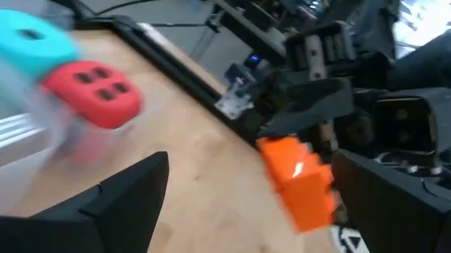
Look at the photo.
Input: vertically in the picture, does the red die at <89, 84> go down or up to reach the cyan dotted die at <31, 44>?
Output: up
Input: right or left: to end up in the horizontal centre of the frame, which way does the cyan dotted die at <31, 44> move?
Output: right
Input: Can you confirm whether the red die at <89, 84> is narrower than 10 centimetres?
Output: yes
